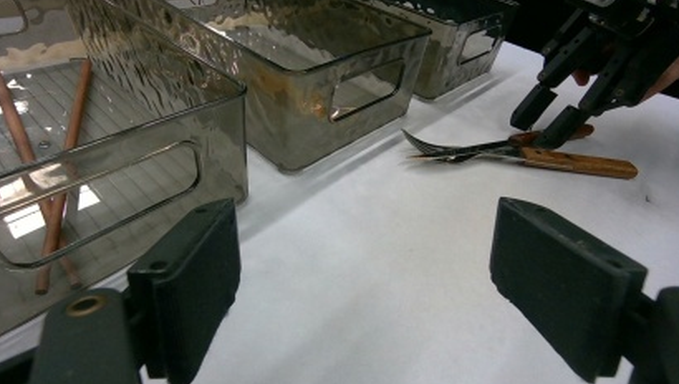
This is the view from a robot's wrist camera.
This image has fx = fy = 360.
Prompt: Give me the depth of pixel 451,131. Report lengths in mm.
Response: The camera is 328 millimeters from pixel 451,131.

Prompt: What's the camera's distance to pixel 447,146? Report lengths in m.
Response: Depth: 0.306 meters.

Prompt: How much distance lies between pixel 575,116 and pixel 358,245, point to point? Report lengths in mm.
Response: It comes to 211 millimeters.

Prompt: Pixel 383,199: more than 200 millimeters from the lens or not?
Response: yes

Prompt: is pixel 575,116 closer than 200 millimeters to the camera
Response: no

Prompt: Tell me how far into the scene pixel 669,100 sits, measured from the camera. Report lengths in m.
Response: The depth is 0.450 meters.

